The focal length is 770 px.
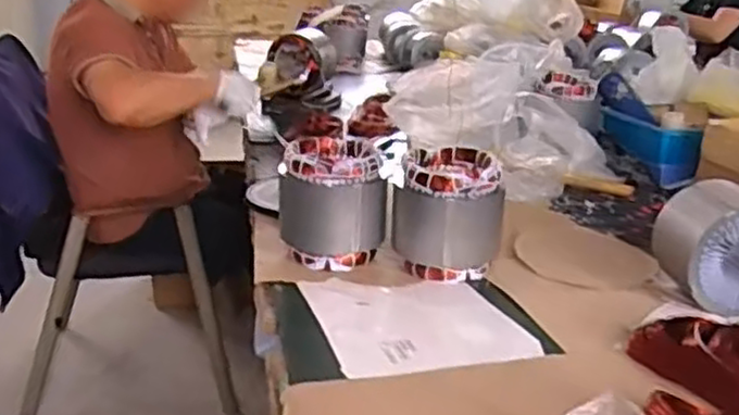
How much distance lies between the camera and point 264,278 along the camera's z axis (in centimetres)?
110.1

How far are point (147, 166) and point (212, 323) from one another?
0.465 m

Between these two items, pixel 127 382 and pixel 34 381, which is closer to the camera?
pixel 34 381

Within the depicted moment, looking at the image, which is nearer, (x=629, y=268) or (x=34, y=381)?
(x=629, y=268)

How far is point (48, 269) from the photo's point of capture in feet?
6.575

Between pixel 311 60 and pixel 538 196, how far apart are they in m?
0.913

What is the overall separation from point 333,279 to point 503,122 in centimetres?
64.9

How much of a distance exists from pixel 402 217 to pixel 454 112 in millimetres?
595

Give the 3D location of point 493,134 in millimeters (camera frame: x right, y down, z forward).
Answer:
(256, -151, 1588)

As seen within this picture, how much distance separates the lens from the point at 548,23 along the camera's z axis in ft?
9.231

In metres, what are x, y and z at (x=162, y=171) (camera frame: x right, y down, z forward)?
(-0.522, -0.092, 1.946)

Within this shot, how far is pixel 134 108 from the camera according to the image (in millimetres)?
1617

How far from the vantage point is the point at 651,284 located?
1.116 meters

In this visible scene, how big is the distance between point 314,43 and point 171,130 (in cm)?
47.3

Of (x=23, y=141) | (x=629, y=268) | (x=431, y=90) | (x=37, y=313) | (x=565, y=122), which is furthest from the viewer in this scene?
(x=37, y=313)

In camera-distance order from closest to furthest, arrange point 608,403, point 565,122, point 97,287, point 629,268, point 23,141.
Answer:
point 608,403
point 629,268
point 565,122
point 23,141
point 97,287

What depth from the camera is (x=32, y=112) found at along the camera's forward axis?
2.047 meters

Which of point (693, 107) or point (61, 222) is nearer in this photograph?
point (693, 107)

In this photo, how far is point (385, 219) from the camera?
115.1cm

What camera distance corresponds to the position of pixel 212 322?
2085mm

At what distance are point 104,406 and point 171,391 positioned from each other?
25.1 centimetres

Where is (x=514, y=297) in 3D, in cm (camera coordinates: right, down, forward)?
(20.2, 12.5, 107.6)

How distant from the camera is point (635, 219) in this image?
1.385 metres
